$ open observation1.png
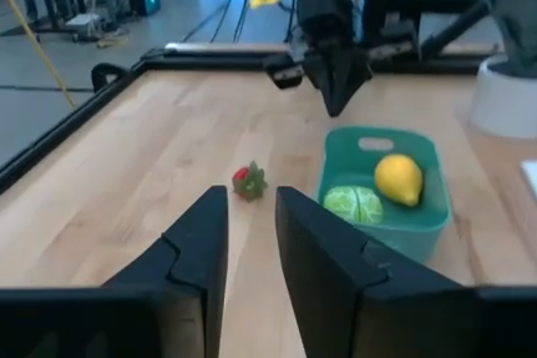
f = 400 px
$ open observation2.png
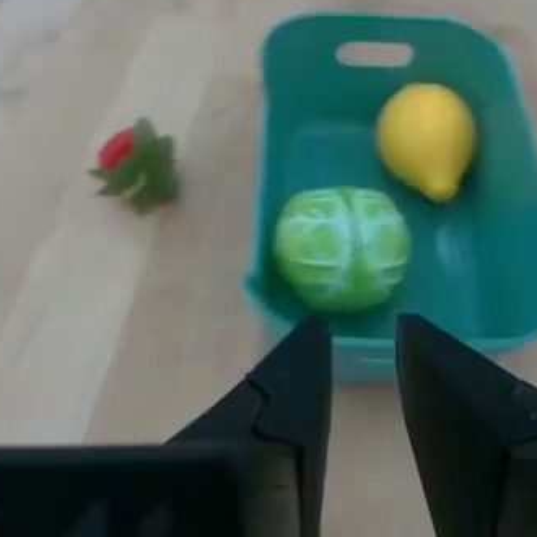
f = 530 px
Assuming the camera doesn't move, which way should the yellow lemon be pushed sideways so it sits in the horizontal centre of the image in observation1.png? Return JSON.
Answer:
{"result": "left"}
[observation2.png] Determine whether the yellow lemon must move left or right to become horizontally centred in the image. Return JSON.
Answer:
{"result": "left"}
